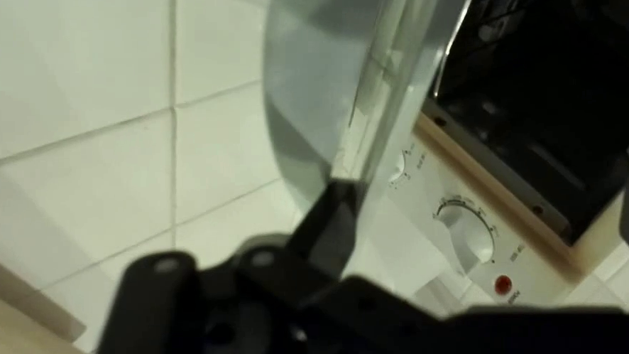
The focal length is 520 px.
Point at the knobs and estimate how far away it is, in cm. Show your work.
Position in the image: (469, 237)
Edge pixels: (452, 200), (484, 263)
Size in the image = √((484 − 452)² + (263 − 200)²) = 71 px
Real size ≈ 4.0 cm
Depth = focal length × real size ÷ size in the image = 520 × 4.0 ÷ 71 = 29.3 cm
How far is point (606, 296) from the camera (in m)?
0.517
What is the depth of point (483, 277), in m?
0.300
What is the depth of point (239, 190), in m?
0.378
